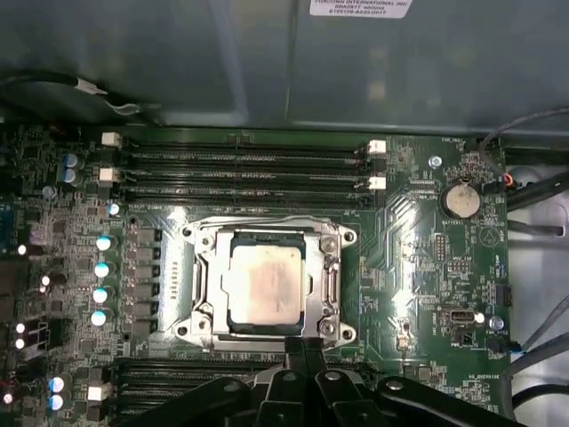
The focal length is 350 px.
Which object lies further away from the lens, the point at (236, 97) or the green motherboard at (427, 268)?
green motherboard at (427, 268)
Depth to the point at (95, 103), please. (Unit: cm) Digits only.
18.4
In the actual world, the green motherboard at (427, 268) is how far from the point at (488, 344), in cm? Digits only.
5.6
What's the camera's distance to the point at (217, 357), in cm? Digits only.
19.8
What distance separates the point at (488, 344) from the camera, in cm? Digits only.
20.2
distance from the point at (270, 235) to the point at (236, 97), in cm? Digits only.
7.6
